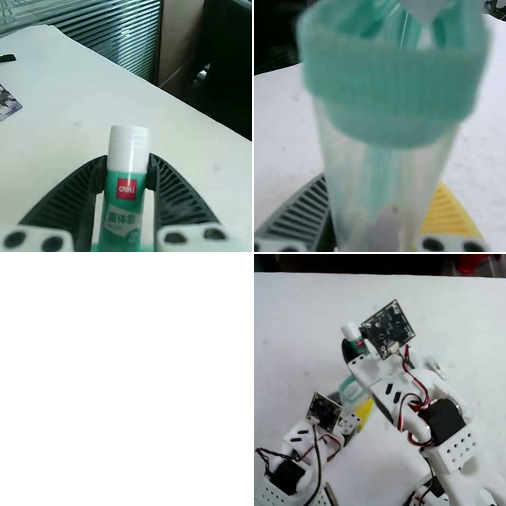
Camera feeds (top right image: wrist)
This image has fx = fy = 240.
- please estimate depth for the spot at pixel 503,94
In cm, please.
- Depth: 37.9 cm.
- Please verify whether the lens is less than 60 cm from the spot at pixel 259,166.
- Yes.
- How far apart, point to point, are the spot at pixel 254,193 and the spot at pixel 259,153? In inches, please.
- Estimated: 2.5 in.
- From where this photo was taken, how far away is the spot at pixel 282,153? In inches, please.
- 12.1 in from the camera.
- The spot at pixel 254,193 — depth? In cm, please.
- 26.3 cm.
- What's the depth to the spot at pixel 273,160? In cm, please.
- Close to 29.8 cm.
